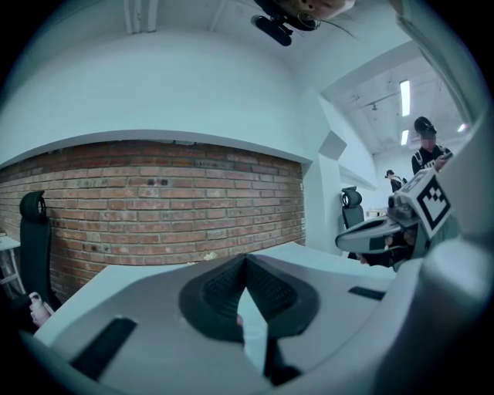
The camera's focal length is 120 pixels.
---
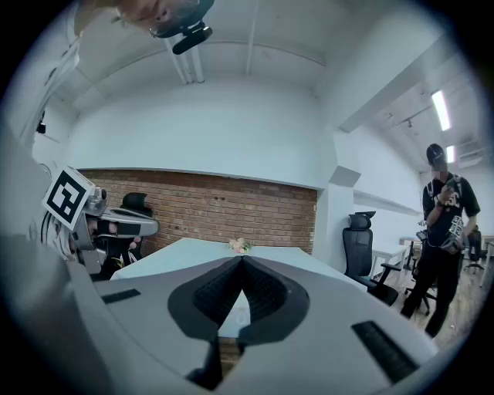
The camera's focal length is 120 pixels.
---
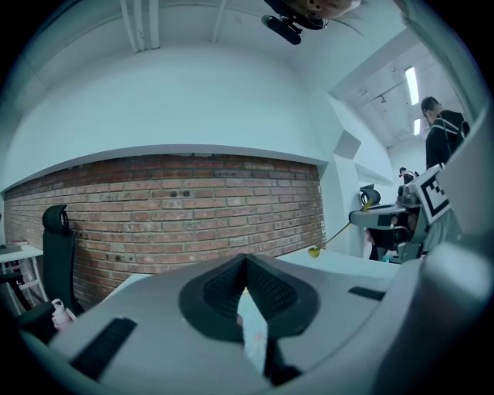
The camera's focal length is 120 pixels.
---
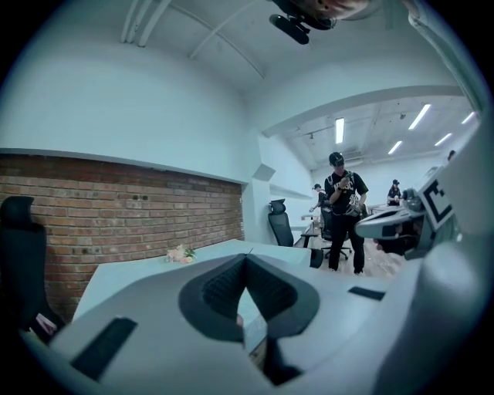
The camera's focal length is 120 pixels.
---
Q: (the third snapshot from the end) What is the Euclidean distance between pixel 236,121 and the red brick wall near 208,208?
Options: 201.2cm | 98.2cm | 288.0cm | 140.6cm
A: 98.2cm
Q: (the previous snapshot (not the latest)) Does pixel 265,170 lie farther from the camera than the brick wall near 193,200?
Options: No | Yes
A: Yes
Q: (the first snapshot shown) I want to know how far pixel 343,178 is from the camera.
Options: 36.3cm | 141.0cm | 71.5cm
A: 141.0cm
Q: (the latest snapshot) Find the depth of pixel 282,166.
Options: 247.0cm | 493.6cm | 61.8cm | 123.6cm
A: 247.0cm
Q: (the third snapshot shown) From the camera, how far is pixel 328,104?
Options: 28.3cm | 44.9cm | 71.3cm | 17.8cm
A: 71.3cm
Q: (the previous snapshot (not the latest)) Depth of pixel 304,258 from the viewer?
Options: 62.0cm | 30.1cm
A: 62.0cm
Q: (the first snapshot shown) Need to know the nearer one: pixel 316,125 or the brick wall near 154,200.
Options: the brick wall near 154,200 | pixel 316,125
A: the brick wall near 154,200
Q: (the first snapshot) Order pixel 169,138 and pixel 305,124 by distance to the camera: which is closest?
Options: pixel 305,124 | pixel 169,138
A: pixel 169,138
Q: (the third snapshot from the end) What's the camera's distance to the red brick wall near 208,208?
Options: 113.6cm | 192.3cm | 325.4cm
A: 113.6cm
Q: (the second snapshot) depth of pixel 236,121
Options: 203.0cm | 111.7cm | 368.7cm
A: 111.7cm
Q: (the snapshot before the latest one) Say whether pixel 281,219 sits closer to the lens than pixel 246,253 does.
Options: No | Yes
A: No
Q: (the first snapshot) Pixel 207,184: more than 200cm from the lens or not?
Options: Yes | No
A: No
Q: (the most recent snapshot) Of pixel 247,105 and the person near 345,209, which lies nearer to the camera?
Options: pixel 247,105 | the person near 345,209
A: the person near 345,209
